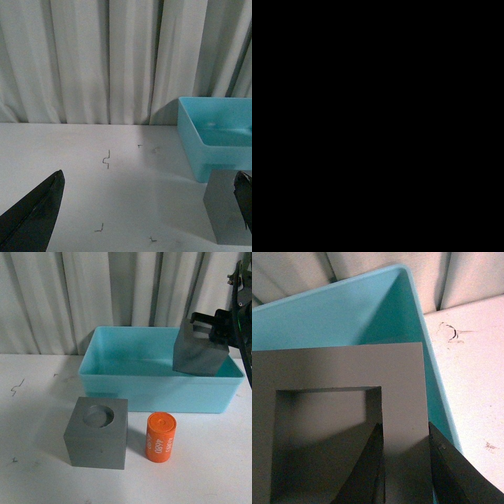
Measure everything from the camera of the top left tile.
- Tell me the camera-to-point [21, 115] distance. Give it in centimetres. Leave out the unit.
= 64.5
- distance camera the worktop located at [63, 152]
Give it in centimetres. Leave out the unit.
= 53.1
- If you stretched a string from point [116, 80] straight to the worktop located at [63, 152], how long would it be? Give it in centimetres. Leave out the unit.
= 23.2
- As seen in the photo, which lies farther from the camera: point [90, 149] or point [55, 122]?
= point [55, 122]
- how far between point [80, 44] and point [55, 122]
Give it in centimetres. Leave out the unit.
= 25.4
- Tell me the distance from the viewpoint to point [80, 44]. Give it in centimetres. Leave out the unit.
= 50.9
